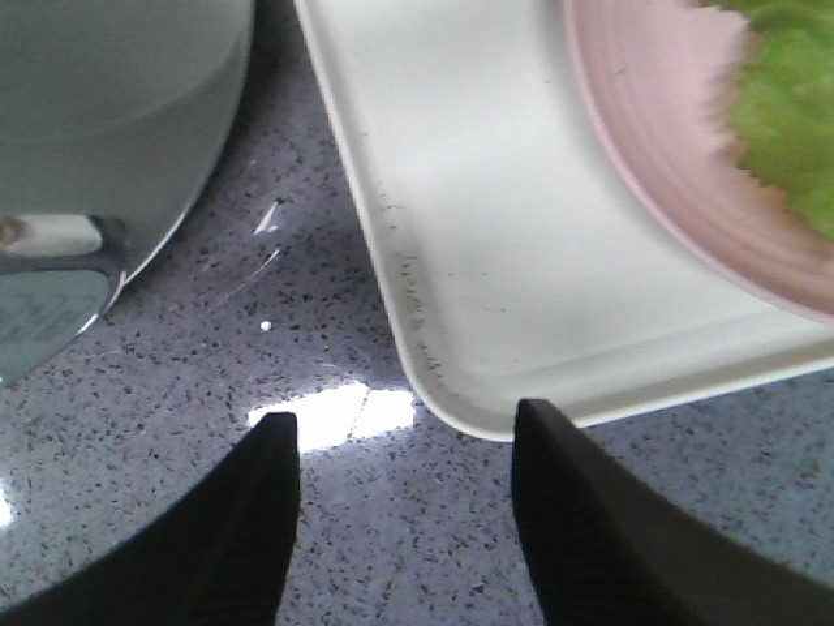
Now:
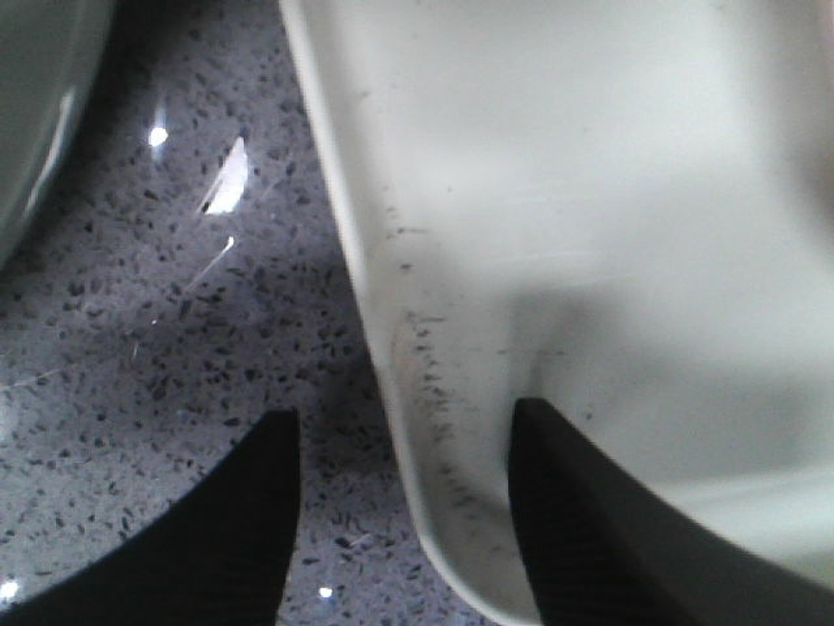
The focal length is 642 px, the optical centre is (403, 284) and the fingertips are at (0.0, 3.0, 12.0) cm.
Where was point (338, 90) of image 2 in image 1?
[351, 129]
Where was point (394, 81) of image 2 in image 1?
[382, 125]
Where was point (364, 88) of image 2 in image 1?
[365, 130]
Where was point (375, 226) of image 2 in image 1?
[376, 202]
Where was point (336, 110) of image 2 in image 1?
[351, 139]
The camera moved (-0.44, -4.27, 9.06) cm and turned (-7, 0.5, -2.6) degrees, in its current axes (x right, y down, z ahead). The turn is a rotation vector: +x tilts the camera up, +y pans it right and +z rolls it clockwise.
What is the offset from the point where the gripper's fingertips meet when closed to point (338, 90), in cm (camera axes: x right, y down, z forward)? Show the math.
Same point in image 1: (351, 129)
Lens distortion: small
With the camera's turn undone = (351, 129) rotated by (7, -0.5, 2.6) degrees = (352, 40)
Shift in y = 40 − 90 = -50 px
Pixels from centre = 40 − 284 = -244 px
Depth = (focal length × move down − pixels from centre × move ahead) ÷ shift = (642 × (-4.27) − (-244) × 9.06) ÷ (-50) = (-2741.34 − (-2210.64)) ÷ (-50) = -530.7 ÷ (-50) = 10.6 cm
Right of the camera = (x − centre x) × depth ÷ focal length = (338 − 403) × 10.6 ÷ 642 = -1.1 cm
Down from the camera = (y − centre y) × depth ÷ focal length = (90 − 284) × 10.6 ÷ 642 = -3.2 cm
Offset = (right, down, depth) − fingertips = (-1.1, -3.2, 10.6) − (0.0, 3.0, 12.0) = (-1.1, -6.2, -1.4) cm
Between the fingers? no
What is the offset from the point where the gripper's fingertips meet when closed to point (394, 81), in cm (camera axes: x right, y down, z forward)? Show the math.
Same point in image 1: (382, 125)
Lens distortion: small
With the camera's turn undone = (382, 125) rotated by (7, -0.5, 2.6) degrees = (385, 38)
Shift in y = 38 − 81 = -43 px
Pixels from centre = 38 − 284 = -246 px
Depth = (focal length × move down − pixels from centre × move ahead) ÷ shift = (642 × (-4.27) − (-246) × 9.06) ÷ (-43) = (-2741.34 − (-2228.76)) ÷ (-43) = -512.58 ÷ (-43) = 11.9 cm
Right of the camera = (x − centre x) × depth ÷ focal length = (394 − 403) × 11.9 ÷ 642 = -0.2 cm
Down from the camera = (y − centre y) × depth ÷ focal length = (81 − 284) × 11.9 ÷ 642 = -3.8 cm
Offset = (right, down, depth) − fingertips = (-0.2, -3.8, 11.9) − (0.0, 3.0, 12.0) = (-0.2, -6.8, -0.1) cm
Between the fingers? no
